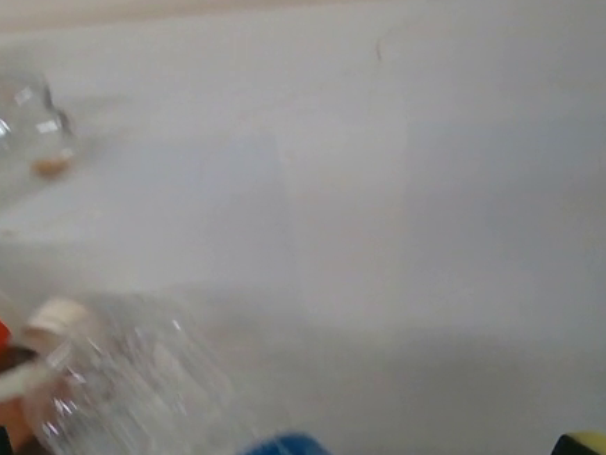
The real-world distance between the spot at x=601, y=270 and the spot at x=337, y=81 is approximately 19.1 centimetres.
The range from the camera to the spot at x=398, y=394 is 20.8 centimetres.
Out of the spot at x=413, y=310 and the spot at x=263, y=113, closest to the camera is the spot at x=413, y=310.
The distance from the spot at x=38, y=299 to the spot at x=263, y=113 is 16.9 centimetres.
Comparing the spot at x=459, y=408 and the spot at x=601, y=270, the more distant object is the spot at x=601, y=270.
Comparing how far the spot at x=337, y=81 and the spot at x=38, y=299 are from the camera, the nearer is the spot at x=38, y=299.
